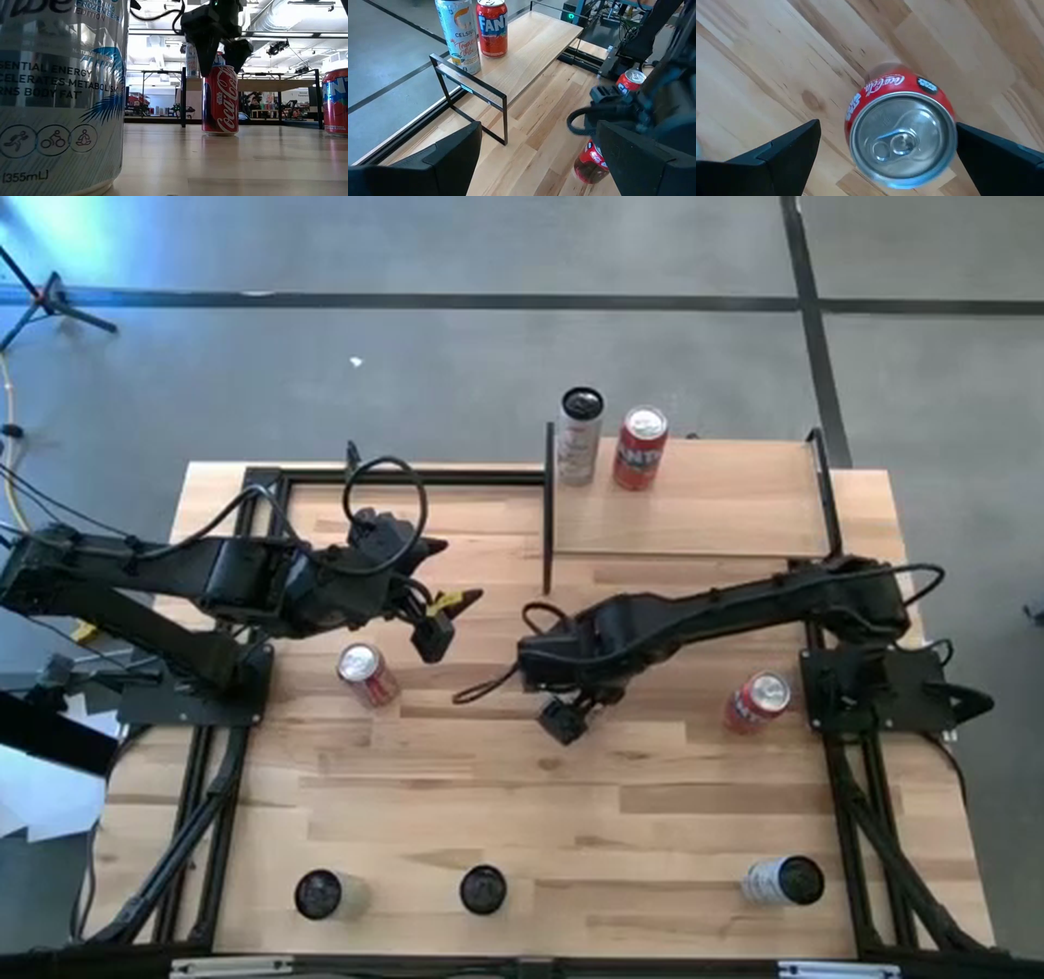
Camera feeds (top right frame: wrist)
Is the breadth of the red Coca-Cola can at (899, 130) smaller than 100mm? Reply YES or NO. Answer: YES.
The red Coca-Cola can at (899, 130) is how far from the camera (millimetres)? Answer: Around 88mm.
